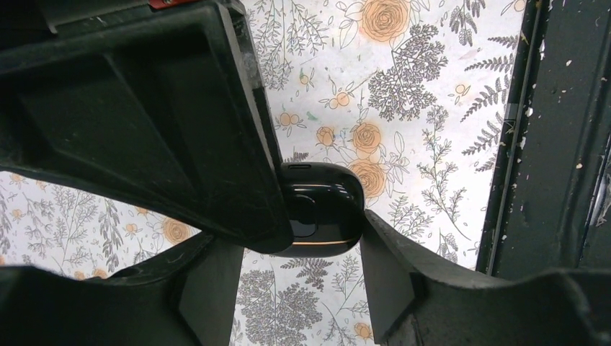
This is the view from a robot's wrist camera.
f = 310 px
Q1. Give the depth of pixel [493, 118] relative to the camera.
A1. 26.5 cm

Q2. Depth of pixel [218, 254] from the viewer?
A2. 10.0 cm

Q3. Camera distance of pixel [101, 246]?
A3. 41.9 cm

Q4. Please verify whether the lens is less than 10 cm from pixel [132, 119].
A4. yep

Q5. Could you estimate how far pixel [424, 149] is from the camera?
A5. 28.5 cm

